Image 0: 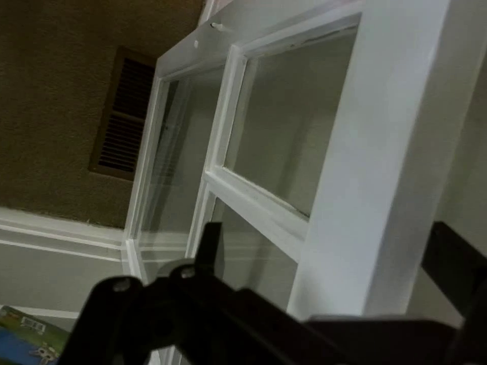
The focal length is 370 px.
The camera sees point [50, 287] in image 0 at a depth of 93.9 centimeters.
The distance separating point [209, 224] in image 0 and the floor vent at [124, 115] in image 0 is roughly 95.1 centimeters.
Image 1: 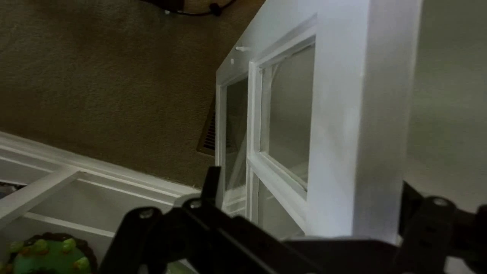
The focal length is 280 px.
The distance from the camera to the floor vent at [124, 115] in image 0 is 102.5 centimeters.
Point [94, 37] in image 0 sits 95.5 centimeters from the camera.
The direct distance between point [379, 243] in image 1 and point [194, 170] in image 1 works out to 103.4 centimeters.
